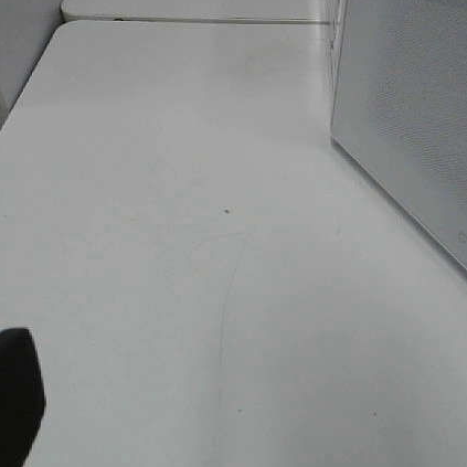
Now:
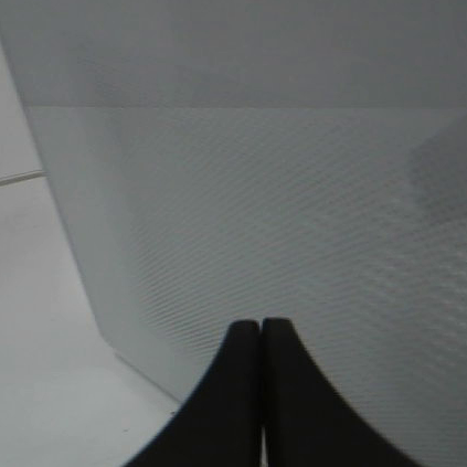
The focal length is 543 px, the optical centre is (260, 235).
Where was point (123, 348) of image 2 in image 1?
[346, 140]
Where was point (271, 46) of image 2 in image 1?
out of view
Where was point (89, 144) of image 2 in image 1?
[391, 1]
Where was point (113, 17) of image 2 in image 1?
out of view
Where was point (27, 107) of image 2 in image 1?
out of view
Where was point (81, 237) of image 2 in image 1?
[354, 59]
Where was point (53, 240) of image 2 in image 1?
[303, 70]
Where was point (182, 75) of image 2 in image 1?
out of view
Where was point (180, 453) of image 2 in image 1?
on the gripper
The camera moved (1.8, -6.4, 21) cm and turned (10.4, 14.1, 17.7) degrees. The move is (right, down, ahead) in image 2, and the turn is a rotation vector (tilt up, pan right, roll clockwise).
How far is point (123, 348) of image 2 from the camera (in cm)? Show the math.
Match in image 1: (346, 140)
Lens distortion: small
Corrected for the turn = (346, 140) rotated by (-10.4, -14.1, -17.7) degrees = (196, 238)
Parallax in y = 238 - 348 = -110 px
Pixels from centre = 238 - 235 = 3 px
Depth = (focal length × move down - pixels from centre × move ahead) / parallax = (543 × (-6.4) - 3 × 21) / (-110) = (-3475.2 - 63) / (-110) = -3538.2 / (-110) = 32.2 cm
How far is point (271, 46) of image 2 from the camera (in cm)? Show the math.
Match in image 1: out of view, so can't triangulate
Estimated depth ≈ 14.0 cm
